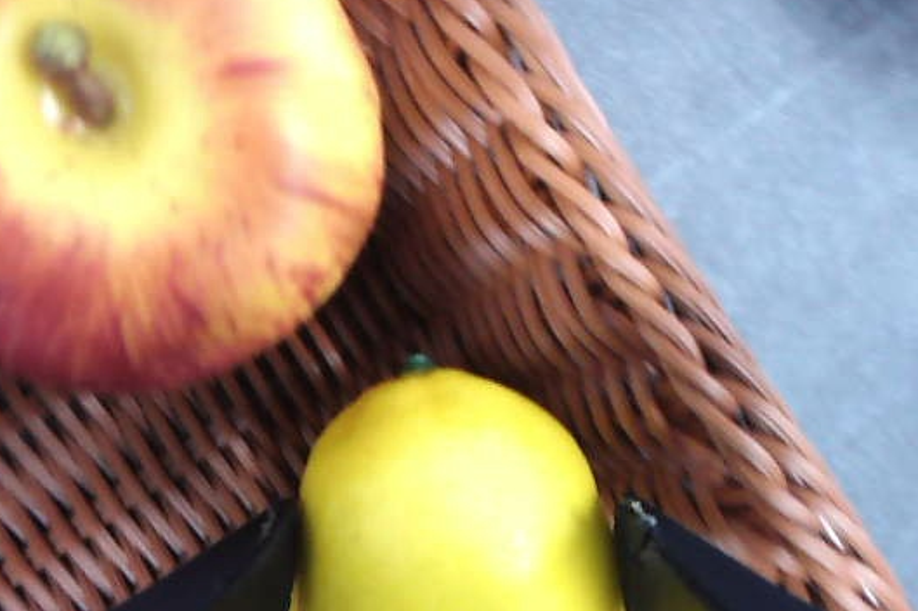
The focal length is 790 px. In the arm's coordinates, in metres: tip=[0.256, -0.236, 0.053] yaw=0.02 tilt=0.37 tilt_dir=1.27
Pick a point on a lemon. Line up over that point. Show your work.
Lemon: pixel (455, 578)
Where the gripper would land: (458, 523)
Offset right in the image ≈ -0.004 m
Offset up in the image ≈ -0.003 m
Image right, in the arm's axes = (cos(yaw), sin(yaw)) = (cos(0.02), sin(0.02)) = (1.000, 0.020)
Image up, in the arm's axes = (-sin(yaw), cos(yaw)) = (-0.020, 1.000)
Move = offset right × image right + offset up × image up = -0.004 × (1.000, 0.020) + (-0.003) × (-0.020, 1.000) = (-0.004, -0.003) m
Target = tip + move = (0.256, -0.236) + (-0.004, -0.003) = (0.252, -0.239) m
Length of the move = √((-0.004)² + (-0.003)²) = 0.005 m
Lined up before moving (within 0.02 m)? 0.005 < 0.02, so yes
